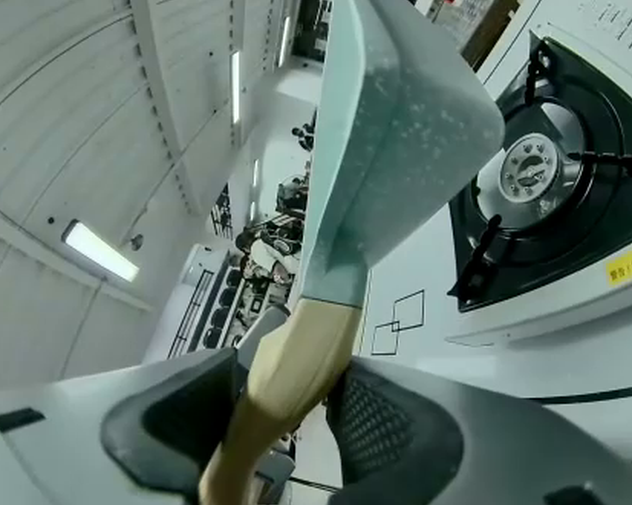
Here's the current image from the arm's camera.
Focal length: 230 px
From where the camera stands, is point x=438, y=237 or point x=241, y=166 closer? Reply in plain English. Point x=438, y=237 is nearer the lens.
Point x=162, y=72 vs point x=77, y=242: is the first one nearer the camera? No.
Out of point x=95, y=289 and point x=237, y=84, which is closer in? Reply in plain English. Point x=95, y=289 is nearer the lens.
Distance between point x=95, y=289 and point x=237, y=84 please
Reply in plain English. Approximately 11.0 feet.
